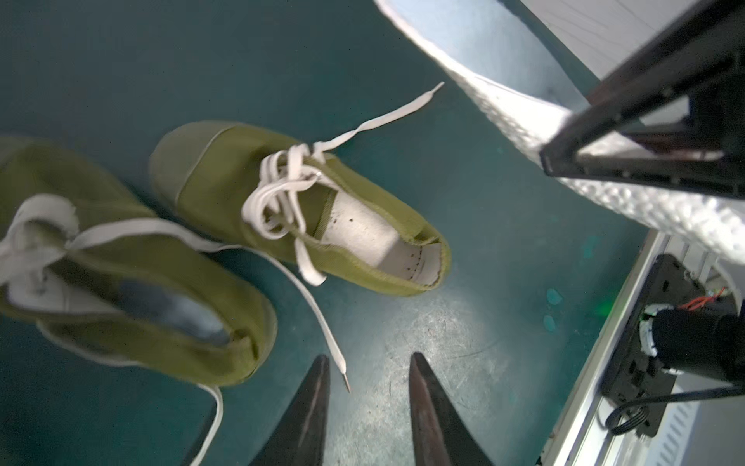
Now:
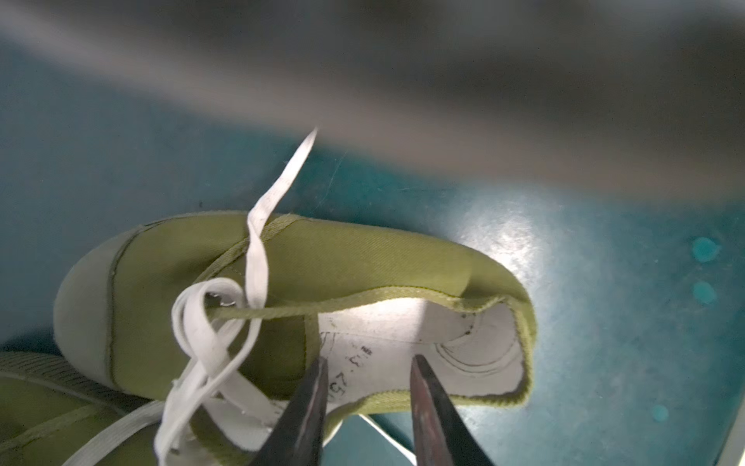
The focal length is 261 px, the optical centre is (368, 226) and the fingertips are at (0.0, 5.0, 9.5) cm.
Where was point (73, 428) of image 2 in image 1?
[136, 213]
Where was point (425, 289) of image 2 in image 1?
[398, 221]
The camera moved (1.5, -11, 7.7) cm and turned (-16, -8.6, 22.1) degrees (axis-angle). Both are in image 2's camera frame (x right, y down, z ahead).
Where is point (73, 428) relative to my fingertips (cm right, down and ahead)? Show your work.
In image 1: (136, 213)
Lens distortion: small
Corrected for the turn = (136, 213) rotated by (16, 8.6, -22.1) degrees = (194, 219)
Disparity in y = 219 - 428 = -209 px
Pixels from centre = 219 - 226 = -7 px
Depth = (focal length * move down - pixels from centre * move ahead) / disparity = (261 * (-11) - (-7) * 7.7) / (-209) = (-2871 - (-53.9)) / (-209) = -2817.1 / (-209) = 13.5 cm
Right of the camera ~ -15.3 cm
Down from the camera ~ 9.8 cm
Offset = (right, down, depth) - fingertips = (-15.3, 9.8, 13.5) - (0.0, 5.0, 9.5) = (-15.3, 4.8, 4.0) cm
Between the fingers? no
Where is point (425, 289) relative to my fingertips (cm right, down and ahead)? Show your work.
In image 1: (398, 221)
Lens distortion: small
Corrected for the turn = (398, 221) rotated by (16, 8.6, -22.1) degrees = (421, 126)
Disparity in y = 126 - 289 = -163 px
Pixels from centre = 126 - 226 = -100 px
Depth = (focal length * move down - pixels from centre * move ahead) / disparity = (261 * (-11) - (-100) * 7.7) / (-163) = (-2871 - (-770)) / (-163) = -2101 / (-163) = 12.9 cm
Right of the camera ~ 2.8 cm
Down from the camera ~ 2.9 cm
Offset = (right, down, depth) - fingertips = (2.8, 2.9, 12.9) - (0.0, 5.0, 9.5) = (2.8, -2.1, 3.4) cm
Between the fingers? no
